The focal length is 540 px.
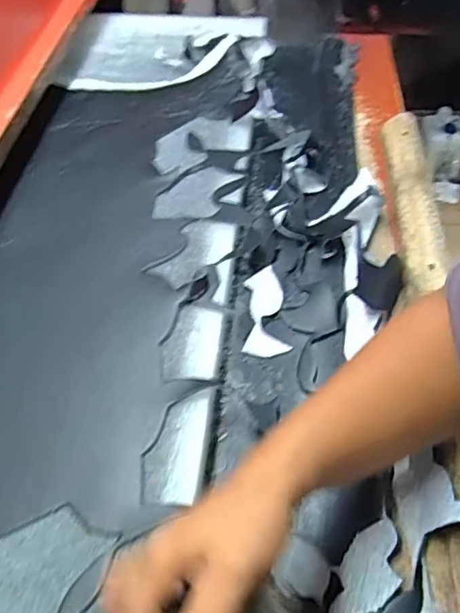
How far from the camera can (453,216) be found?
2.095 metres

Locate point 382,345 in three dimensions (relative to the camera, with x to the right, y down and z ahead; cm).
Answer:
(10.7, 2.8, 37.0)

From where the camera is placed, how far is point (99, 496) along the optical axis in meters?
0.415

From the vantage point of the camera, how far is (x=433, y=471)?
1.347 feet

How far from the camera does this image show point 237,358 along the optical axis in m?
0.532

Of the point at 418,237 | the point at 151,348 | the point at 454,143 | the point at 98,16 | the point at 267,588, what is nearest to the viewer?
the point at 267,588

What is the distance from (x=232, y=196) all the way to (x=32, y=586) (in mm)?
431

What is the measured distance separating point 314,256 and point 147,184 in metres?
0.221

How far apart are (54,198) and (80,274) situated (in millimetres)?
144

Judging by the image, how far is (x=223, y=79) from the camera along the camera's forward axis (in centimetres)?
77.4

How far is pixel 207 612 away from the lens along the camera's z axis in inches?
9.89

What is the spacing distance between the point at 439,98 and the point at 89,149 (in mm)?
1803

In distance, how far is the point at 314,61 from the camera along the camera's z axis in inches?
35.24

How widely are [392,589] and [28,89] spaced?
649 millimetres

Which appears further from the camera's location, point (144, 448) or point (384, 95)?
point (384, 95)

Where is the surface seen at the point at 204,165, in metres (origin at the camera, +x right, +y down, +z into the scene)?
(-0.031, -0.176, 0.676)

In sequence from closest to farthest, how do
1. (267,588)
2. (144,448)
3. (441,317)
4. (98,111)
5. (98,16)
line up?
(267,588), (441,317), (144,448), (98,111), (98,16)

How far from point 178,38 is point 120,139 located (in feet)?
0.873

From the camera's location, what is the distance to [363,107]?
784 mm

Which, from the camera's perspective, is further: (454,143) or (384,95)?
(454,143)

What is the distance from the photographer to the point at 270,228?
62.8 cm

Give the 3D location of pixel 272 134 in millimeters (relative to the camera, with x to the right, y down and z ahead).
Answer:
(61, -242, 756)

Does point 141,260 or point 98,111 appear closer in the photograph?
point 141,260
